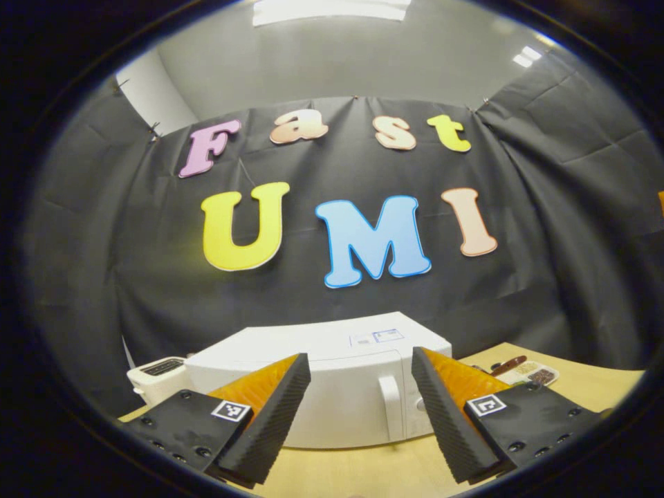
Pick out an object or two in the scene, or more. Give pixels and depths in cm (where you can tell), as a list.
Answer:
- small label (377, 336): 36.3 cm
- table (362, 474)
- microwave oven (328, 386): 24.5 cm

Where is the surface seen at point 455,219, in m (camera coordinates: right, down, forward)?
(0.458, -0.128, 0.727)

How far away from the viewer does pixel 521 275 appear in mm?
628

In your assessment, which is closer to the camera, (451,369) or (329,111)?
(451,369)

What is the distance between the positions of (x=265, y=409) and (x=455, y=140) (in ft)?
4.038

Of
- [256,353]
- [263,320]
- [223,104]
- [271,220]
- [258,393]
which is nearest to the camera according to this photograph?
[258,393]

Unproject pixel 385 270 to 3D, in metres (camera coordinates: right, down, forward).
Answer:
(0.170, 0.079, 0.686)

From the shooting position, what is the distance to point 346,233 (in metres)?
0.723

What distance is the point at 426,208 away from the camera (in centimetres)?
74.5

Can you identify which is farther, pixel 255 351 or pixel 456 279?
pixel 456 279

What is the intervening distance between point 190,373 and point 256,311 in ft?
1.336

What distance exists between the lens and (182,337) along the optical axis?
0.611m

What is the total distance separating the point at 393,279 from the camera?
677 mm

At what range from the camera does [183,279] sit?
667 millimetres

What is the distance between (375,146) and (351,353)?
2.834 feet

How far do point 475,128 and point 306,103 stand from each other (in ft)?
3.148

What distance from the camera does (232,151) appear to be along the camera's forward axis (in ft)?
2.733

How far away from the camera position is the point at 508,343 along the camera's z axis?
0.534 meters
